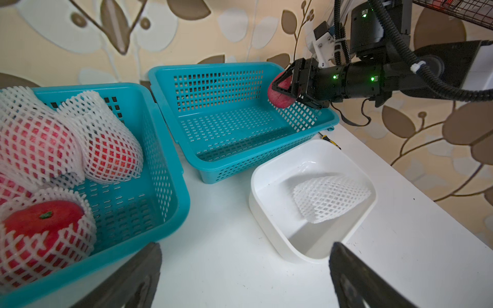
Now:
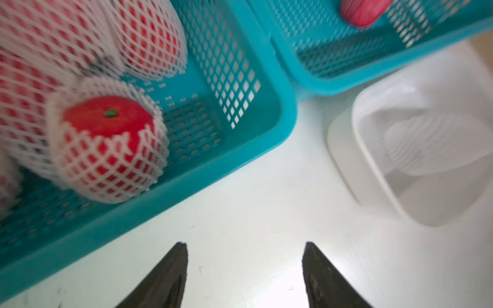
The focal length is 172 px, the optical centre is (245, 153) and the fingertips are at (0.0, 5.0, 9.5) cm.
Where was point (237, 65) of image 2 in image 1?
[162, 171]
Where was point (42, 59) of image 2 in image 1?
[19, 176]
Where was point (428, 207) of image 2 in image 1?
[324, 246]
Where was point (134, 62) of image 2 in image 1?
[94, 174]
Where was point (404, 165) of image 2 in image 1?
[309, 216]
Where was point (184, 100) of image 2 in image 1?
[132, 199]
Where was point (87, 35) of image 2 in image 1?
[59, 161]
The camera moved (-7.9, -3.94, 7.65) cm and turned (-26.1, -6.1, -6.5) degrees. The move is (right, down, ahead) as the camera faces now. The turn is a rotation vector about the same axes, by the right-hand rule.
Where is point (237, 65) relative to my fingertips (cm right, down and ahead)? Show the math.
Match in image 1: (162, 171)
Lens distortion: small
With the camera's turn undone = (162, 171) rotated by (26.1, 6.1, 6.5) degrees = (182, 82)
Parallax in x = 182 - 237 = -55 px
Pixels from centre = 182 - 245 = -63 px
Depth = (focal length * move right - pixels from centre * move ahead) / parallax = (172 * (-7.9) - (-63) * 7.65) / (-55) = (-1358.8 - (-481.95)) / (-55) = -876.85 / (-55) = 15.9 cm
Right of the camera ~ -0.8 cm
Down from the camera ~ -7.7 cm
Offset = (right, down, depth) - fingertips = (-0.8, -7.7, 15.9) - (0.0, 5.0, 9.5) = (-0.8, -12.7, 6.4) cm
If I closed now, would that point be between the fingertips? no
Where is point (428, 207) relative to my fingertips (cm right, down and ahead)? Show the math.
Match in image 1: (324, 246)
Lens distortion: small
With the camera's turn undone = (324, 246) rotated by (26.1, 6.1, 6.5) degrees = (329, 170)
Parallax in x = 329 - 428 = -99 px
Pixels from centre = 329 - 245 = 84 px
Depth = (focal length * move right - pixels from centre * move ahead) / parallax = (172 * (-7.9) - 84 * 7.65) / (-99) = (-1358.8 - 642.6) / (-99) = -2001.4 / (-99) = 20.2 cm
Right of the camera ~ 21.5 cm
Down from the camera ~ 6.0 cm
Offset = (right, down, depth) - fingertips = (21.5, 6.0, 20.2) - (0.0, 5.0, 9.5) = (21.5, 1.0, 10.7) cm
If I closed now, would that point be between the fingertips? no
